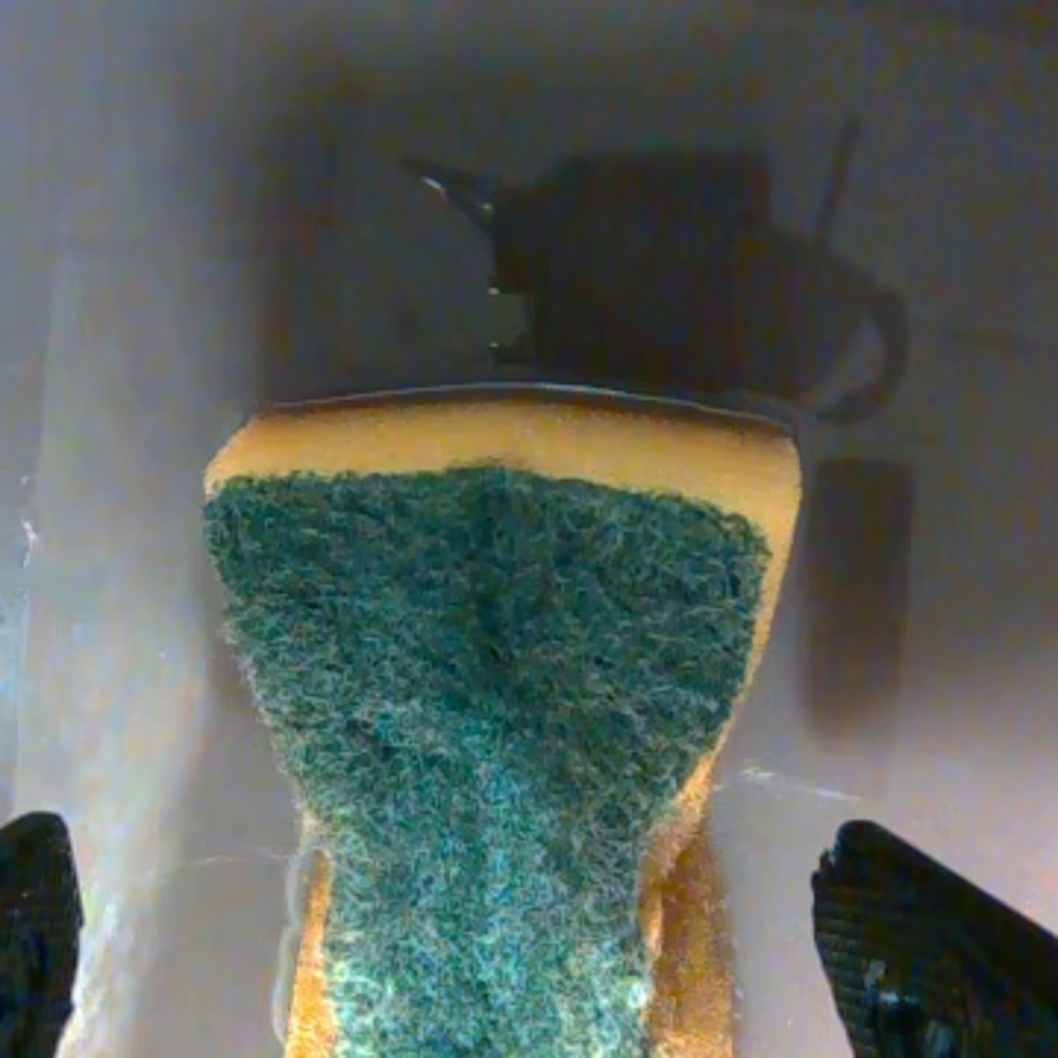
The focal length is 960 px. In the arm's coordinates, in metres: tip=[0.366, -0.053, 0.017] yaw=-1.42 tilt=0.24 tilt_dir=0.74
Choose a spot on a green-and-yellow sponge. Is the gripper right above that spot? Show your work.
Green-and-yellow sponge: pixel (486, 736)
Where the gripper would land: (439, 867)
Error right in the picture: about 0.005 m
Error up in the picture: about 0.017 m
Picture right, in the arm's axes = (cos(yaw), sin(yaw)) = (cos(-1.42), sin(-1.42)) = (0.150, -0.989)
Picture up, in the arm's axes = (-sin(yaw), cos(yaw)) = (0.989, 0.150)
Move = error right * picture right + error up * picture up = 0.005 * (0.150, -0.989) + 0.017 * (0.989, 0.150) = (0.018, -0.002) m
Target = tip + move = (0.366, -0.053) + (0.018, -0.002) = (0.384, -0.055) m
Length of the move = sqrt(0.018^2 + (-0.002)^2) = 0.018 m
Lined up (within 0.02 m)? 0.018 < 0.02, so yes
